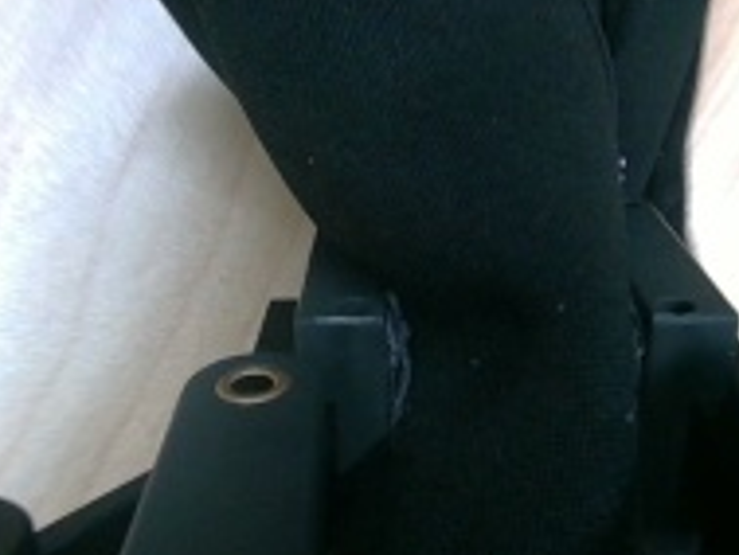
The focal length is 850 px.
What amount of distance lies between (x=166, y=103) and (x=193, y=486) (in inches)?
3.35

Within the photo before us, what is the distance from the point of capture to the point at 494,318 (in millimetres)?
86

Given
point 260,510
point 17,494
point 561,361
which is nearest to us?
point 260,510

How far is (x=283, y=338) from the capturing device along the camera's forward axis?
0.321 ft

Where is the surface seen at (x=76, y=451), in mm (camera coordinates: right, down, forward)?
(-41, 24, 121)

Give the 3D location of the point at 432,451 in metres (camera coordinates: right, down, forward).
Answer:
(0.006, 0.018, 0.086)

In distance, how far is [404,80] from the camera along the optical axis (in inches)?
3.28

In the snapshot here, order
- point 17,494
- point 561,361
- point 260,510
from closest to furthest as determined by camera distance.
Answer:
point 260,510 → point 561,361 → point 17,494

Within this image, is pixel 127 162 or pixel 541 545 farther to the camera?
pixel 127 162

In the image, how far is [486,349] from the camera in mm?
86

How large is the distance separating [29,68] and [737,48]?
126 millimetres

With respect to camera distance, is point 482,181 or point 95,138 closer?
point 482,181

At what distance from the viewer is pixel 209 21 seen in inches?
3.51

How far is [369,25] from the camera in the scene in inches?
3.25

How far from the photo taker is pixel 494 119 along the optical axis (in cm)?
8.3

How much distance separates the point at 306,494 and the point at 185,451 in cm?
1.2

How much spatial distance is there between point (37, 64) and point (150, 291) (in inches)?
1.60

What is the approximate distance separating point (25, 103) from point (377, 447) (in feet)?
0.272

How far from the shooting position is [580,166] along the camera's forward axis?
8.4 centimetres

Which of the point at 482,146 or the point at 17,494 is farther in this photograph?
the point at 17,494

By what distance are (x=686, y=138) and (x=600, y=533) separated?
0.090 m

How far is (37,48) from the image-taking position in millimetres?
135

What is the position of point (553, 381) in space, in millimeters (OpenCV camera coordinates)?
(18, 10, 83)
